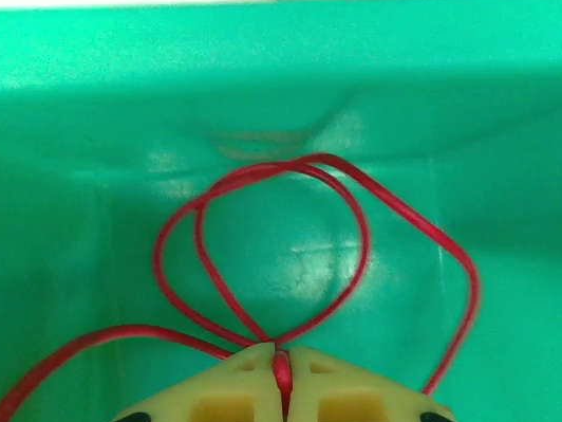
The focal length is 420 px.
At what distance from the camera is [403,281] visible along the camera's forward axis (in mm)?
128

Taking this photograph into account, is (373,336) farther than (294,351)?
Yes

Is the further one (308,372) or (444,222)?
(444,222)

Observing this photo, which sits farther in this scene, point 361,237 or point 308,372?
point 361,237

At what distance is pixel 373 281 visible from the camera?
127mm

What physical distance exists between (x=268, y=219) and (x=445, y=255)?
56 mm

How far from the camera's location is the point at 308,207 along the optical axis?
12.5 centimetres

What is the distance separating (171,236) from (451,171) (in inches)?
3.33

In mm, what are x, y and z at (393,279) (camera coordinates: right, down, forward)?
(34, 21, 127)

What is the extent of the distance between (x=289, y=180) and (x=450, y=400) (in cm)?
8.4

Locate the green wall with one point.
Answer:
[67,112]

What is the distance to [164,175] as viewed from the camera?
114 millimetres

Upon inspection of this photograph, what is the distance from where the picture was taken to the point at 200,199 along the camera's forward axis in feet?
0.390

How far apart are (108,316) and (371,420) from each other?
0.261ft

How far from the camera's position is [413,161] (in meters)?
0.127

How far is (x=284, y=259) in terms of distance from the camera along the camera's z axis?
12.5 cm

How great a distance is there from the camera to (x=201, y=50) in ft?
0.163

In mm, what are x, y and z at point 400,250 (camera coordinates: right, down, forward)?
(37, 12, 128)
